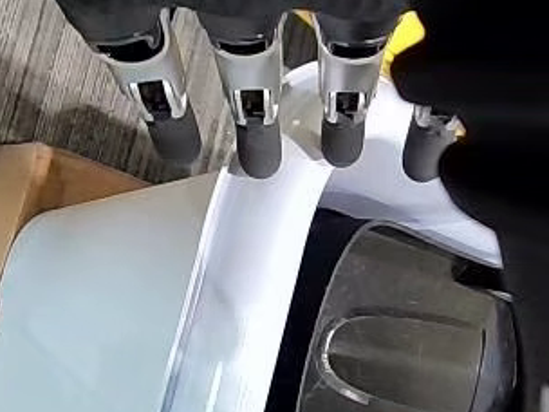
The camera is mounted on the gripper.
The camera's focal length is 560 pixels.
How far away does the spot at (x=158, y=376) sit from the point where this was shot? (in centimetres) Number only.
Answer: 15.9
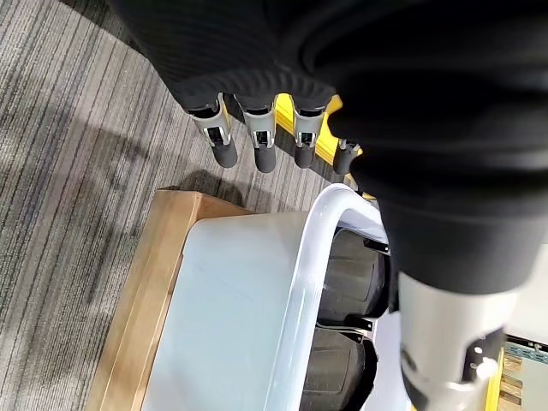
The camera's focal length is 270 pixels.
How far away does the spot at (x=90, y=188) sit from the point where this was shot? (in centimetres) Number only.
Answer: 53.8
